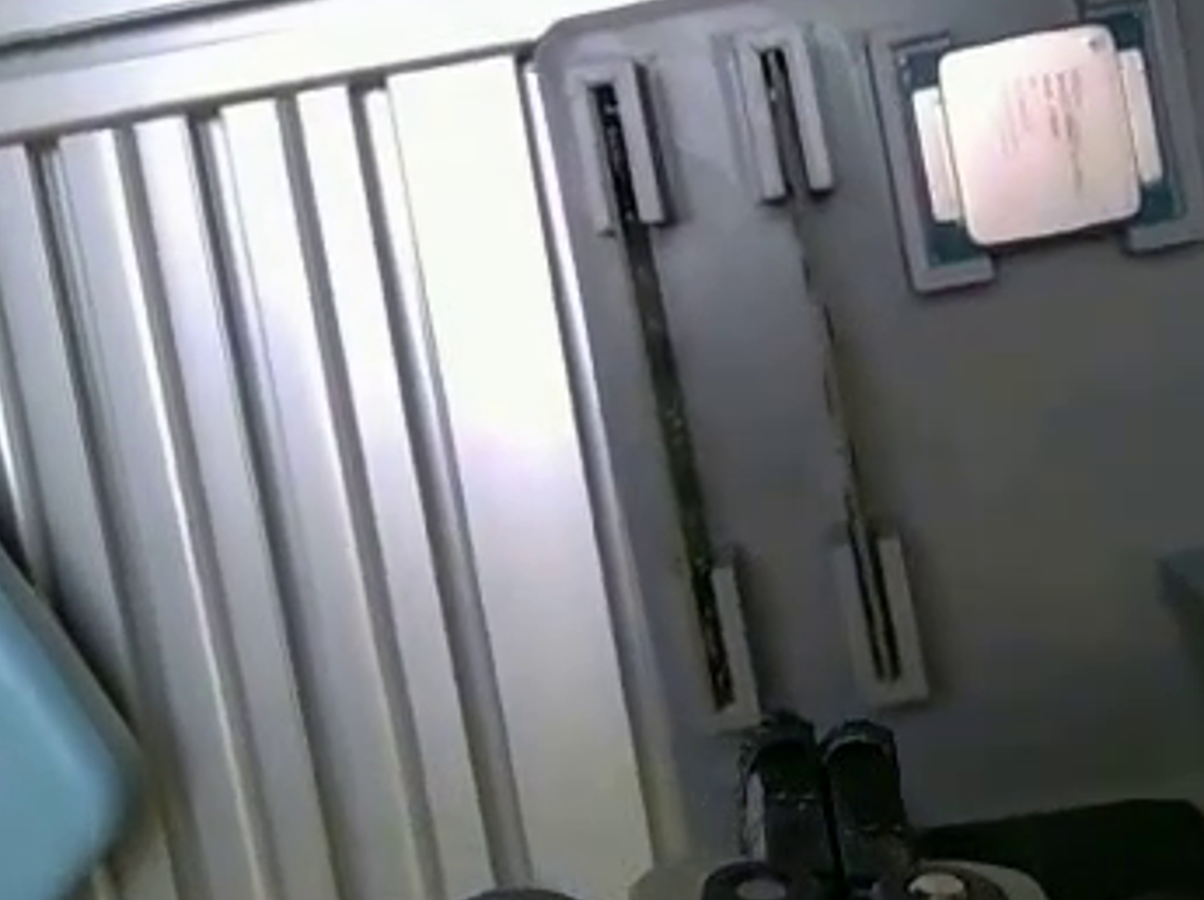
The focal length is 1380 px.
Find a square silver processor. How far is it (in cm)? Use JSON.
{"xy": [1034, 109], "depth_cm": 28.8}
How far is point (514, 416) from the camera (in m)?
0.323
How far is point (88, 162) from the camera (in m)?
0.322
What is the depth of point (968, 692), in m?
0.309
